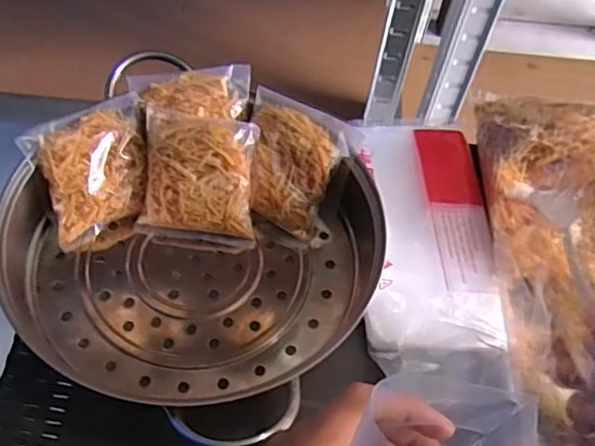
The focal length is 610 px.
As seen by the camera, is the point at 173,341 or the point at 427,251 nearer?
the point at 173,341

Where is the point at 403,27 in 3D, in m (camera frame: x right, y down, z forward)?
(0.106, -0.197, 0.656)

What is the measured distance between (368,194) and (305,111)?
0.281 feet

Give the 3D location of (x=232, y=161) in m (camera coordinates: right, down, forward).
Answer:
(-0.049, -0.045, 0.453)

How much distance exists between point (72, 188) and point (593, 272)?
38.5 centimetres

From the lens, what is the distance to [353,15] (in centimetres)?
87.1

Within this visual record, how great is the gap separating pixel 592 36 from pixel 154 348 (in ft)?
4.509

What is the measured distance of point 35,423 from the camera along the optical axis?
1.240 ft

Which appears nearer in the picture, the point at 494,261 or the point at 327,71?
the point at 494,261

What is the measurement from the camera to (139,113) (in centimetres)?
47.2

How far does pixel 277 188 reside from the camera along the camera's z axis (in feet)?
1.547

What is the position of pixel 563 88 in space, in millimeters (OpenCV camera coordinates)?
(410, -206, 1016)

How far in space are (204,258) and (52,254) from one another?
0.119 meters

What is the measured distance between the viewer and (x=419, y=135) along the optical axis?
1.747 ft

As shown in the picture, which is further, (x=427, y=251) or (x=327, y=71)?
(x=327, y=71)

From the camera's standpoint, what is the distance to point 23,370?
40.3cm

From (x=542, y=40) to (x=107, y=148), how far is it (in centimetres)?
126.4

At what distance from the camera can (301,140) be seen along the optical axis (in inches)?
18.42

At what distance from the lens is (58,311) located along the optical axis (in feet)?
1.395

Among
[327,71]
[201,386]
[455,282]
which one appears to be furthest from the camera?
[327,71]

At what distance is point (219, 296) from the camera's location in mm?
446

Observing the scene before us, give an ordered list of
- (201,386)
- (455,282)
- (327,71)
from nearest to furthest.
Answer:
(201,386), (455,282), (327,71)
